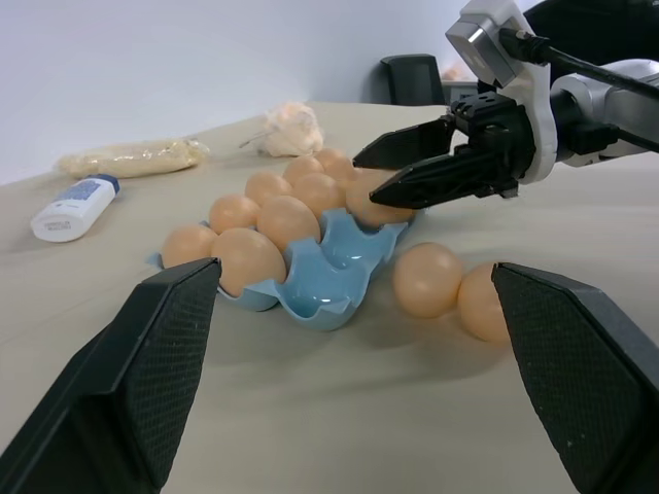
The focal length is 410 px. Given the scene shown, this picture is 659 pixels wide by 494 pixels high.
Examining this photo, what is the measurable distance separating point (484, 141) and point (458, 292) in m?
0.10

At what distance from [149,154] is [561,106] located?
501 mm

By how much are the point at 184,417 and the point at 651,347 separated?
0.08 m

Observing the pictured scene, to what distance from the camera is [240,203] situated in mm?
291

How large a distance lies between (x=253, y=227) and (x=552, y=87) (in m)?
0.21

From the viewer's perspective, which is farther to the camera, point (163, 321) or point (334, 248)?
point (334, 248)

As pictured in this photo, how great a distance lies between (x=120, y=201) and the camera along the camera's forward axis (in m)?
0.47

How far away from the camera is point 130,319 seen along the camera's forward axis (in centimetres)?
6.8

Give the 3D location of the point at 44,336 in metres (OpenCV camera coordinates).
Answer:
(-0.173, 0.055, 0.246)

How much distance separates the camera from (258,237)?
242 millimetres

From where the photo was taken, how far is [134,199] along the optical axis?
47.1cm

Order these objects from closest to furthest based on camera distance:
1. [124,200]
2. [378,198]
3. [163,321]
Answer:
1. [163,321]
2. [378,198]
3. [124,200]

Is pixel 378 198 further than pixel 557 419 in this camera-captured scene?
Yes

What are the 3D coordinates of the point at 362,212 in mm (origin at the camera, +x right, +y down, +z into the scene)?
(25, -24, 282)

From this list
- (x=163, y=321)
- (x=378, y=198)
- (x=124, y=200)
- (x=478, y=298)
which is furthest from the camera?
(x=124, y=200)

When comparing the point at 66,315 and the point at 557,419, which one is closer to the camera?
the point at 557,419

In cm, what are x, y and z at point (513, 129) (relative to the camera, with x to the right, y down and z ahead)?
(11.2, -7.1, 24.1)

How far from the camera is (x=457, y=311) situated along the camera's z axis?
9.08 inches

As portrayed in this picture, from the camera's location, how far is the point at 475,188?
246mm

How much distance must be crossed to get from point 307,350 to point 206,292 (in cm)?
13.1

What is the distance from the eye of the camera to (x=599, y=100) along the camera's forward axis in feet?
0.80

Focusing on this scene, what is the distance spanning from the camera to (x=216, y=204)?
293 millimetres

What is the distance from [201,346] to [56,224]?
360 millimetres
